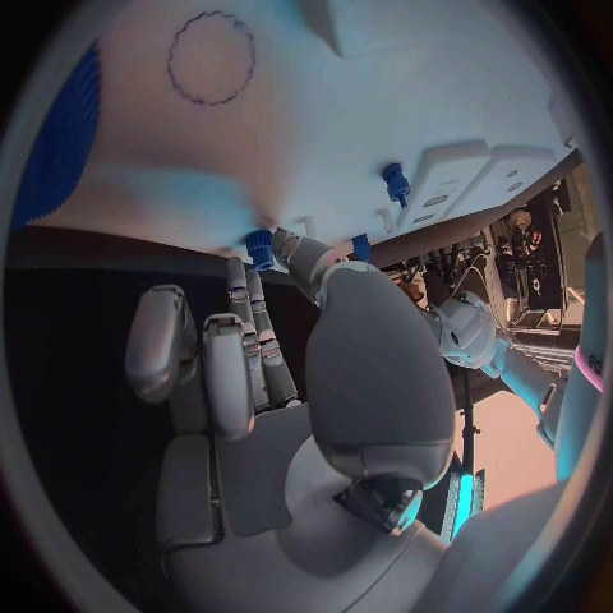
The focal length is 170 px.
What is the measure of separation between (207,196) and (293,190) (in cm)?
4.5

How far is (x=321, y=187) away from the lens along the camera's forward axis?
91mm

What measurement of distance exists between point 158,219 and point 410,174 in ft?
0.501

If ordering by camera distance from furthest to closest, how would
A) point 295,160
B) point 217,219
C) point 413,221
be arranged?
1. point 413,221
2. point 217,219
3. point 295,160

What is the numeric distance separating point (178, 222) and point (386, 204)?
6.07 inches

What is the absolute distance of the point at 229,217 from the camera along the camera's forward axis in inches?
3.59

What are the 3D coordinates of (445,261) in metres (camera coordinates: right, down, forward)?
(0.661, -0.166, 0.624)

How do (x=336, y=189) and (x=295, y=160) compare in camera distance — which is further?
(x=336, y=189)

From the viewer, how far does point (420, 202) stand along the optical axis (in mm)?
115

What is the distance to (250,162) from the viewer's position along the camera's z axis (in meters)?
0.061

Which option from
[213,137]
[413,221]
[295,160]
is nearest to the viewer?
[213,137]

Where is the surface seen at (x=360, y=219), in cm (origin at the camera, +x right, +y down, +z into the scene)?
(5.4, -6.5, 14.7)

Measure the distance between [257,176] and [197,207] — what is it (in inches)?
1.32

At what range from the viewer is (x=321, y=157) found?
6.9 centimetres

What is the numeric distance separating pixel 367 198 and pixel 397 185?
0.033 m

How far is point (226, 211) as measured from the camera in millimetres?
85

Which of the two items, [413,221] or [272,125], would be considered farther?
[413,221]

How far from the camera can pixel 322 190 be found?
0.095m

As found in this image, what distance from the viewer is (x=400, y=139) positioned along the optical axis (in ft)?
0.204

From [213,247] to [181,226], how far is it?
0.118ft

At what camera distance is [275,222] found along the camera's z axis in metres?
0.115

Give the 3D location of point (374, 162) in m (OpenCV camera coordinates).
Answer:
(0.040, -0.064, 0.078)
